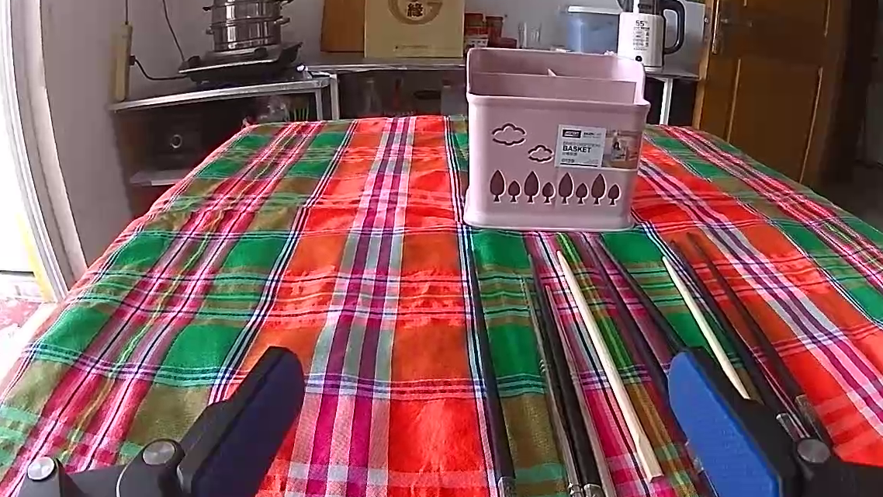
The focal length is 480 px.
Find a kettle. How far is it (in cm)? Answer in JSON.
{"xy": [642, 22], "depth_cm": 127.4}
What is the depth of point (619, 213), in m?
0.395
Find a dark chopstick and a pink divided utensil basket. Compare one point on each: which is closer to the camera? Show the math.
Dark chopstick: pixel (495, 421), depth: about 20.8 cm
Pink divided utensil basket: pixel (555, 123), depth: about 36.1 cm
Comparison: 20.8 < 36.1
Answer: dark chopstick
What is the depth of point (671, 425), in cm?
20.4
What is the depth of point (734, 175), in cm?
54.5
